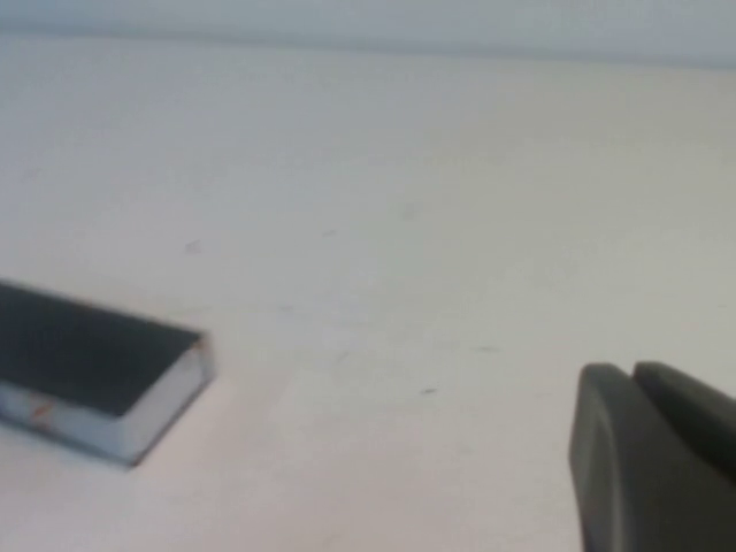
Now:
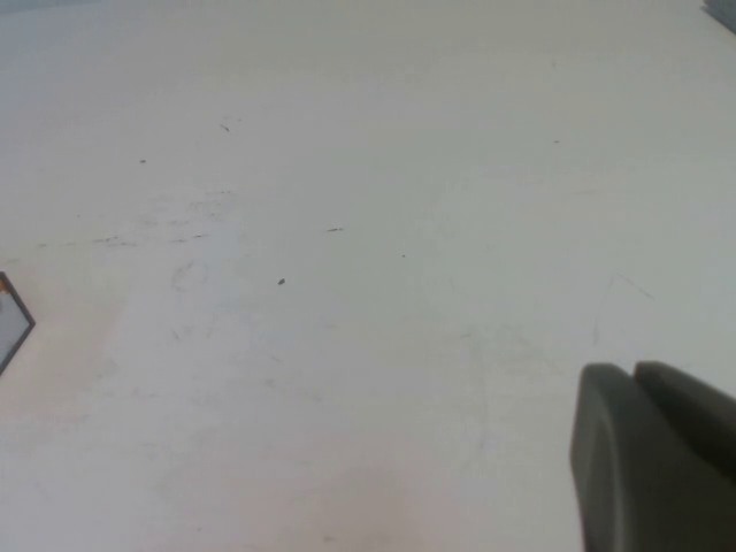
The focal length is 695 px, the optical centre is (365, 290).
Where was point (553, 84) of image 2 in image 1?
out of view
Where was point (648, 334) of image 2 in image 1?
out of view
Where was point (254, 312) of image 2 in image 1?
[437, 403]
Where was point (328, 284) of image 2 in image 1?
[508, 393]
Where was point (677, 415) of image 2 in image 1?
on the gripper
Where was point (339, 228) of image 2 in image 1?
[525, 337]
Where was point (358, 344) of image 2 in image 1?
[528, 461]
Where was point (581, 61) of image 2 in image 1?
out of view
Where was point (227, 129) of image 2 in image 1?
[432, 209]
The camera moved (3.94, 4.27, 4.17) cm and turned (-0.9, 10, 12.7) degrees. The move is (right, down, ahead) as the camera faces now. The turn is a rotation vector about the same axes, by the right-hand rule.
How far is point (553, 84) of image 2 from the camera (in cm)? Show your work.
In image 1: out of view, so can't triangulate
Depth by eye ≈ 46.5 cm
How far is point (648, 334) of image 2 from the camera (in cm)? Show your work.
In image 1: out of view, so can't triangulate
Depth by eye ≈ 30.5 cm
